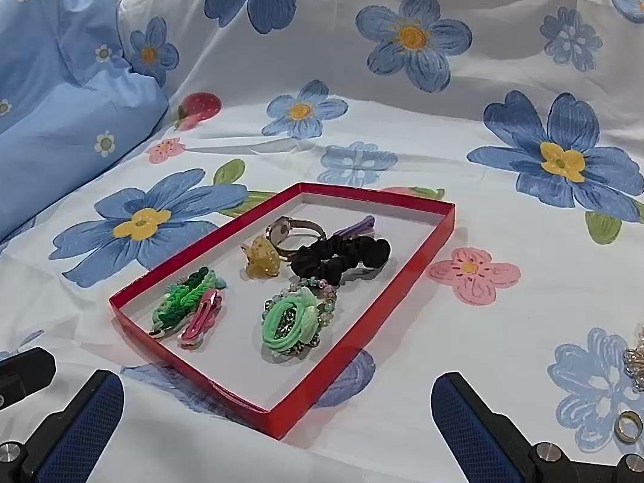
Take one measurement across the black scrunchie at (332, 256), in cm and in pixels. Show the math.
True size ≈ 8.5 cm
Edges: (297, 275), (384, 239)
Size in pixels = sqrt((384 - 297)^2 + (275 - 239)^2) = 94 px
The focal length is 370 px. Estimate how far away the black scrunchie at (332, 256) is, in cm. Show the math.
Distance = focal length * true size / size in pixels = 370 * 8.5 / 94 = 33.5 cm
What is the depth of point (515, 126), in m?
0.449
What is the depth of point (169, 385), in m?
0.250
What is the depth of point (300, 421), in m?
0.207
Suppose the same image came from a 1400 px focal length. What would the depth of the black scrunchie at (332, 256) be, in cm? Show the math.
Distance = focal length * true size / size in pixels = 1400 * 8.5 / 94 = 126.6 cm
